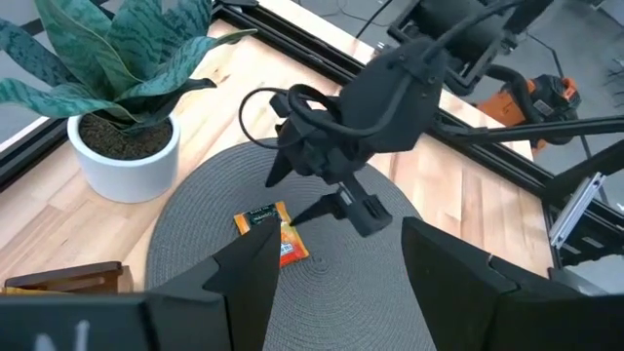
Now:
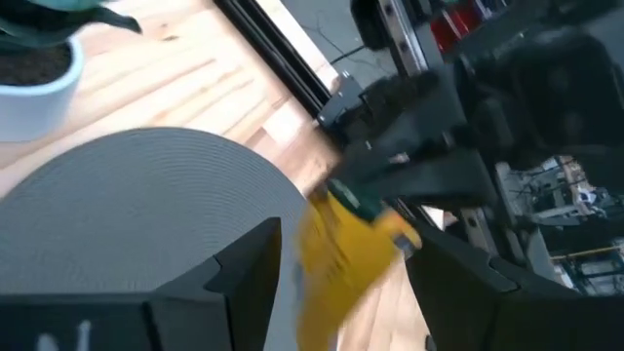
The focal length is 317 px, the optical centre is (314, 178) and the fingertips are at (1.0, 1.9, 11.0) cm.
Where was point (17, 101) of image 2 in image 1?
[150, 167]
